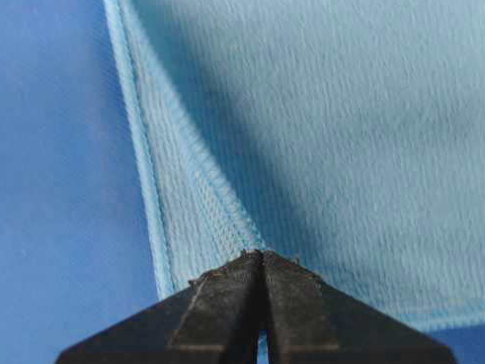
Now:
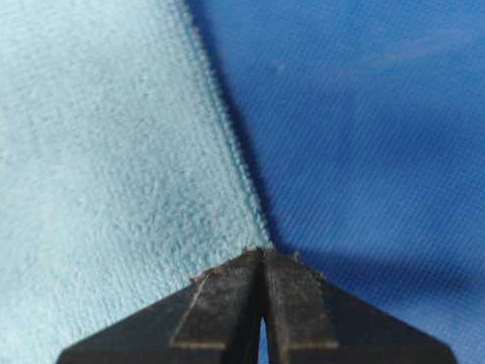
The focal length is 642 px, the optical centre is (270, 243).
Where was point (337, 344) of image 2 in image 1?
on the gripper
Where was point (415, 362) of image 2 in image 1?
on the gripper
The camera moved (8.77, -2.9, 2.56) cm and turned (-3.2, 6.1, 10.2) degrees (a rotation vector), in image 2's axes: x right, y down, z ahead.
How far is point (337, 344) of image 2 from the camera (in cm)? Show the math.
Match in image 1: it moves with the camera, so can't triangulate
Estimated depth ≈ 8.6 cm
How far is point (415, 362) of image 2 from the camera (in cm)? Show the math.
Match in image 1: it moves with the camera, so can't triangulate
Estimated depth ≈ 8.2 cm
